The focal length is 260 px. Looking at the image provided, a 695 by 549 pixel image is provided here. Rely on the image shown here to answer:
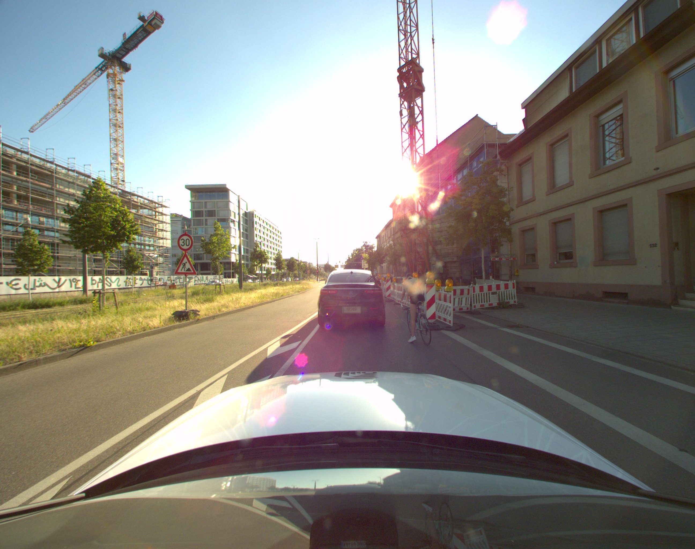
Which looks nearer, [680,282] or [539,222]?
[680,282]

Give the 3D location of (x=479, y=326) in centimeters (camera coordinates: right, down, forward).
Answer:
(372, 155, 760)

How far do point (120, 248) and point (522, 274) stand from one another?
20.1m

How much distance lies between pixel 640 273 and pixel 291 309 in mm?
13163

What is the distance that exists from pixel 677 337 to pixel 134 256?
1642 inches

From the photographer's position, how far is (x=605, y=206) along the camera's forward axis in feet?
32.9

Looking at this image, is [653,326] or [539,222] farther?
[539,222]

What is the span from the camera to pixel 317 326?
25.6ft

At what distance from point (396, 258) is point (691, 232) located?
2316cm

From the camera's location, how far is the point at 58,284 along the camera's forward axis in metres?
35.1

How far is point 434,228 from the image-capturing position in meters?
17.1

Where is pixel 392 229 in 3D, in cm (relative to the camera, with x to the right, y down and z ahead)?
(807, -857, 5239)

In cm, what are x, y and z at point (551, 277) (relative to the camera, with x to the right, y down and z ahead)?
(978, 24, 1277)

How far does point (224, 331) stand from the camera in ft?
23.9

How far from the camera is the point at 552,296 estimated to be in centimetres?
1270

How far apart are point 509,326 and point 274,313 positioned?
8.31m

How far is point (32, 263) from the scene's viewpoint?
21.1 metres

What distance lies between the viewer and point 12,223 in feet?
116

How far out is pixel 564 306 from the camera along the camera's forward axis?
9.78 metres

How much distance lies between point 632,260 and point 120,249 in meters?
19.9

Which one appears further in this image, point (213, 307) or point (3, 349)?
point (213, 307)

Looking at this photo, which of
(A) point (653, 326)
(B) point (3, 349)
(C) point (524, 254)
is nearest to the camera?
(B) point (3, 349)

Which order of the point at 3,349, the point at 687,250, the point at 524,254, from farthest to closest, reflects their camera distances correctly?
the point at 524,254 → the point at 687,250 → the point at 3,349
